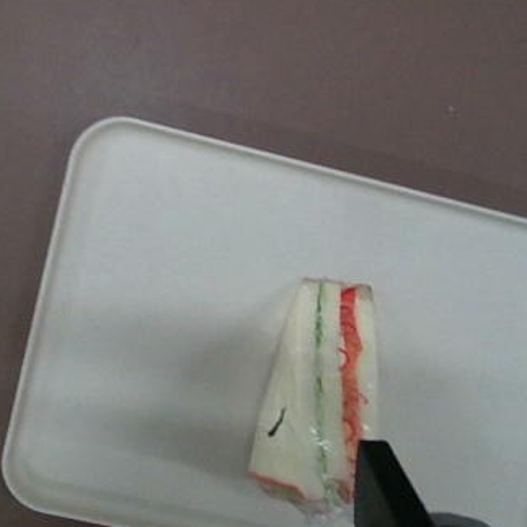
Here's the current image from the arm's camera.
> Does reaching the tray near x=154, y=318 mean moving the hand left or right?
Left.
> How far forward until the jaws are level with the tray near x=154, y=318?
Roughly 255 millimeters.
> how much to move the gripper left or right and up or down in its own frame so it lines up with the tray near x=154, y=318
Left 31 millimeters; down 39 millimeters.
